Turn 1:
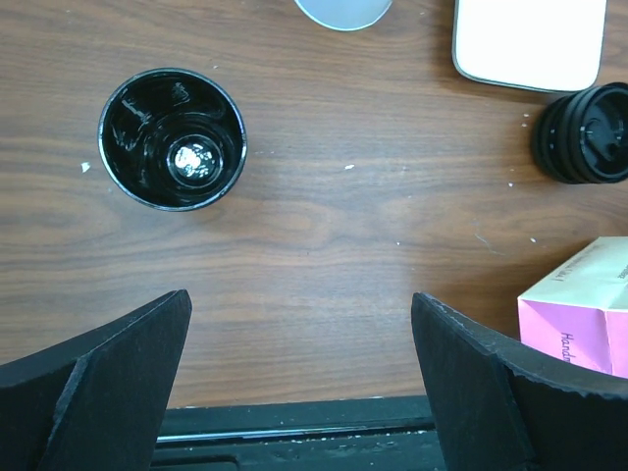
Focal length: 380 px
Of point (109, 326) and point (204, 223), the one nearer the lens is point (109, 326).
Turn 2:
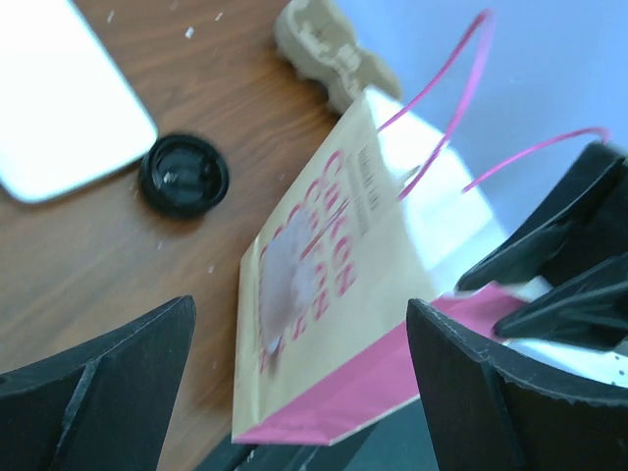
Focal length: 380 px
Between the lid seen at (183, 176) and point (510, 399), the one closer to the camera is point (510, 399).
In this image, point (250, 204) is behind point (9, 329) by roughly 0.15m.
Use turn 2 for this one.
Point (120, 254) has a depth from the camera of 0.41m.
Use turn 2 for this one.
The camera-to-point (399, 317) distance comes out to 0.20m.
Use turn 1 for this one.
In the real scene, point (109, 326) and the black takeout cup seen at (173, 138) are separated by 0.24m, point to point.
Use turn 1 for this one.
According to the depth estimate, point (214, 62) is 0.34m from the camera.
